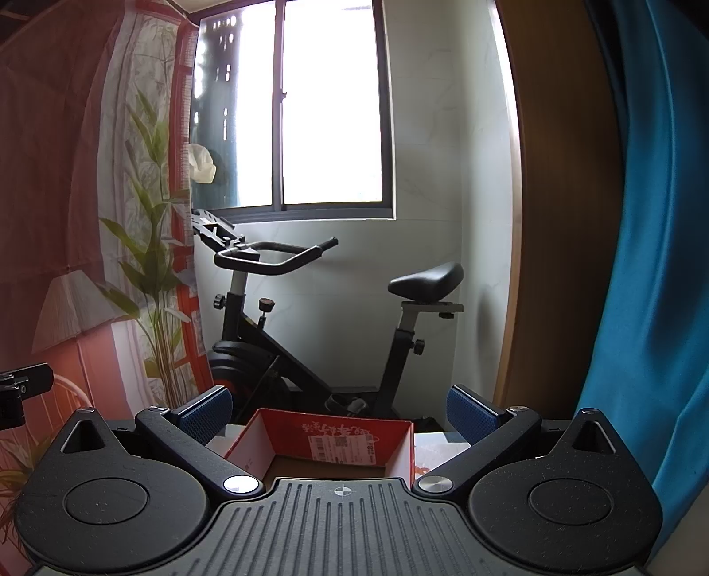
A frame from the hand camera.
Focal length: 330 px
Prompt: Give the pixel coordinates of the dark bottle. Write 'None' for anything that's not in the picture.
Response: None

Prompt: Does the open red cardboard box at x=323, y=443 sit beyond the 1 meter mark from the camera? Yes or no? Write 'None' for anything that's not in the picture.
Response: no

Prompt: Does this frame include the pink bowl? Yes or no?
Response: no

